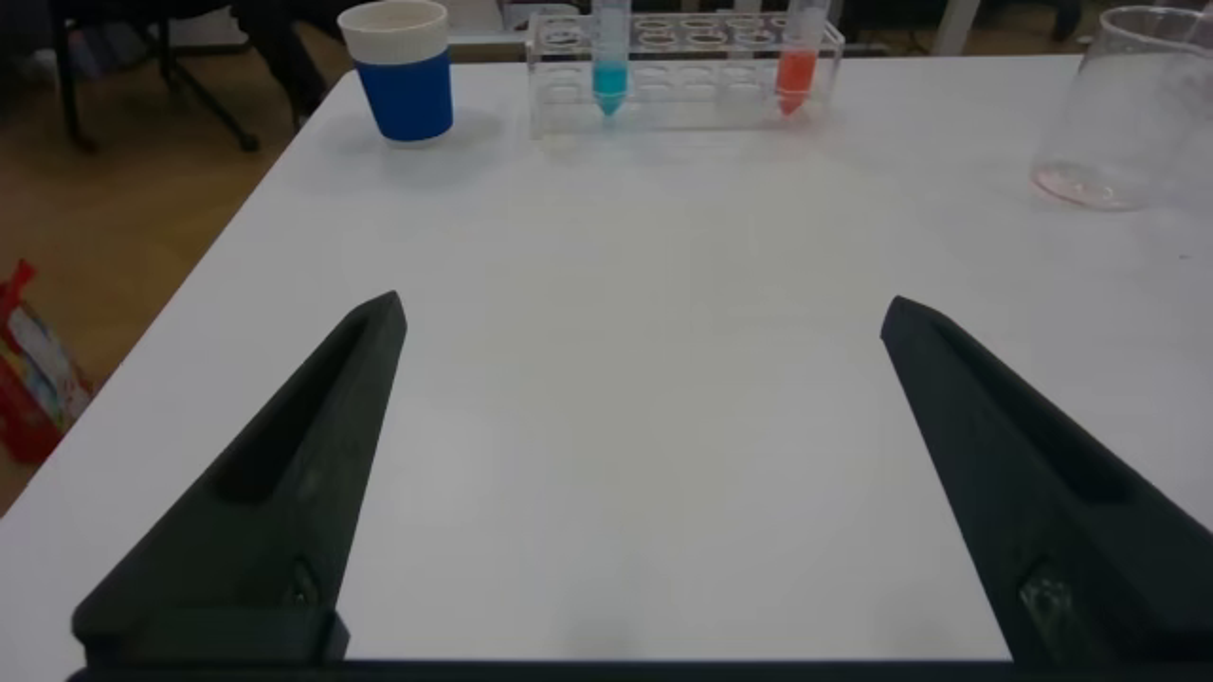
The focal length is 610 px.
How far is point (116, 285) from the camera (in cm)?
154.7
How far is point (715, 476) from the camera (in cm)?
26.6
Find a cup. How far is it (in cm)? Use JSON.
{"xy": [393, 29], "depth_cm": 41.7}
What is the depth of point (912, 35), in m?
2.871
